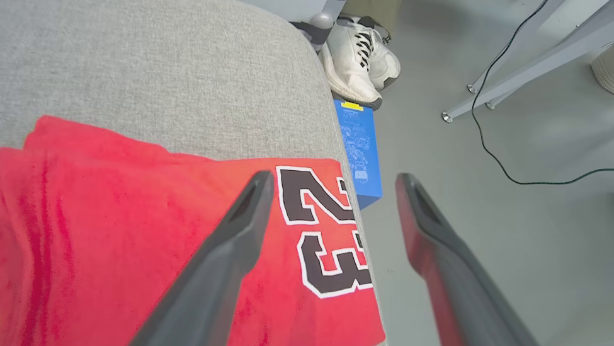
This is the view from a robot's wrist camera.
Q: Check whether the distance from the camera to the garment near column 109, row 228 exceeds 40 centimetres.
1. No
2. Yes
A: 1
Q: Check whether the distance from the camera to the spot at pixel column 567, row 164 exceeds 70 centimetres.
1. No
2. Yes
A: 2
Q: Check whether the distance from the camera to the spot at pixel column 238, row 253 exceeds 18 centimetres.
1. Yes
2. No
A: 2
Q: Check whether the distance from the camera to the spot at pixel column 446, row 126 exceeds 60 centimetres.
1. No
2. Yes
A: 2
